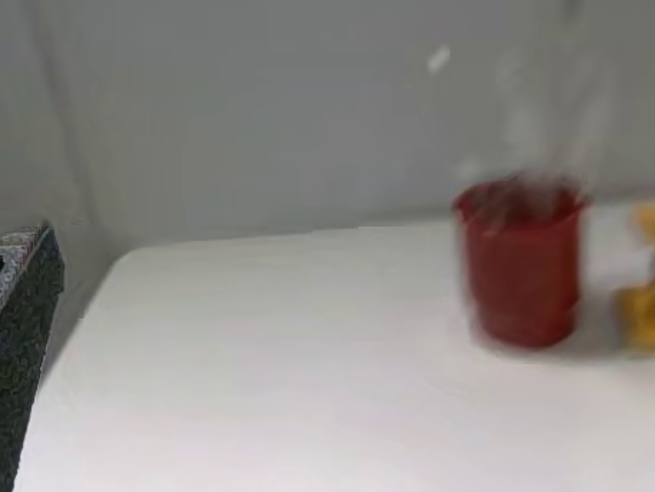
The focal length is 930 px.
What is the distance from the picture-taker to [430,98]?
28.64 inches

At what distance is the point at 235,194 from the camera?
2.589 feet

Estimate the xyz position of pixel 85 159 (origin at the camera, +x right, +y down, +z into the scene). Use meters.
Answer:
(-0.204, -0.072, 0.789)

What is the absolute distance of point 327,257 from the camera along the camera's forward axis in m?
0.71

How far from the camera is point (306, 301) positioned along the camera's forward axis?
2.166ft

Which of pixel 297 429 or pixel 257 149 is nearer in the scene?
pixel 297 429

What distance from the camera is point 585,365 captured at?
1.787ft

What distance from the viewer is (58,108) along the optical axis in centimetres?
76.6

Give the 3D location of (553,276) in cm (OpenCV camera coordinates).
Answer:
(13.7, 1.8, 55.4)

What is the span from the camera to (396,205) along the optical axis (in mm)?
777

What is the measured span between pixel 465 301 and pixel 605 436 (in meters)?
0.16

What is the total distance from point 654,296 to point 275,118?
33.3 cm

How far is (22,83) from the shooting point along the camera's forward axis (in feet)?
2.49

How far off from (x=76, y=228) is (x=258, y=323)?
25.9 centimetres

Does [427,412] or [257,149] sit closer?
[427,412]

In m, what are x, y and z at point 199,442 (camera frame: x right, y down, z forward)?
(-0.074, 0.116, 0.541)

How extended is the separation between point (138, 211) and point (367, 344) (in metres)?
0.30

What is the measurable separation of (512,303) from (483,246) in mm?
43

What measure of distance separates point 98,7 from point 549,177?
0.37 meters

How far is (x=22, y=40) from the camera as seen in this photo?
2.426 ft
